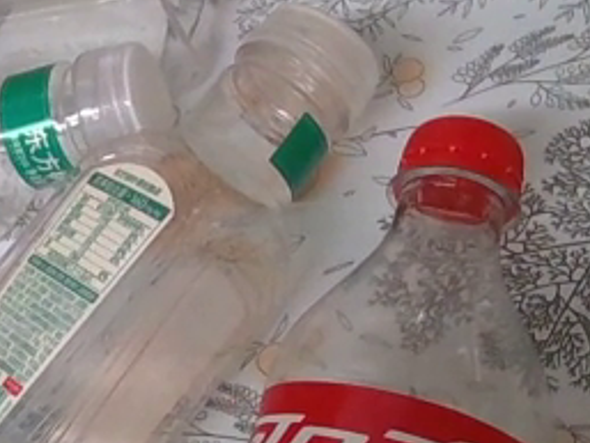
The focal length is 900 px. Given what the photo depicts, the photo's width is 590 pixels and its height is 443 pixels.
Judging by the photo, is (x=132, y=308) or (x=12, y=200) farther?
(x=12, y=200)

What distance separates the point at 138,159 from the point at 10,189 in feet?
0.25

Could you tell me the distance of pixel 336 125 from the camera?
0.859 feet

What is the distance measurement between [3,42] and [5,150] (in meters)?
0.05

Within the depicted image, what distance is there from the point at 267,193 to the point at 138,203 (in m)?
0.04

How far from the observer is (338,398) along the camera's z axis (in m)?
0.18

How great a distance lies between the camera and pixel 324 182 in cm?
28.9

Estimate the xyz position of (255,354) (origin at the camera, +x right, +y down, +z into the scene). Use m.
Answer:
(-0.012, 0.039, 0.264)

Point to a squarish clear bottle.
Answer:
[99, 320]

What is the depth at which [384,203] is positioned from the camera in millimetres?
279

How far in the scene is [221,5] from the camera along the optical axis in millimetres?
339

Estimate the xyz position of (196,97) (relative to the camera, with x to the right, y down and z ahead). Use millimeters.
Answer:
(-35, -43, 311)

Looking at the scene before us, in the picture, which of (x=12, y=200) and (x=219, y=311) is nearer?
(x=219, y=311)

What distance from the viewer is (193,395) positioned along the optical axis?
24.5 cm

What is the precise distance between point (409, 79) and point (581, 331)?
0.10 metres

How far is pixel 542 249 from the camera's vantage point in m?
0.26

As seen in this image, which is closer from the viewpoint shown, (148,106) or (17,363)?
(17,363)

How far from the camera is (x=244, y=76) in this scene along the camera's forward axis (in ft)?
0.85
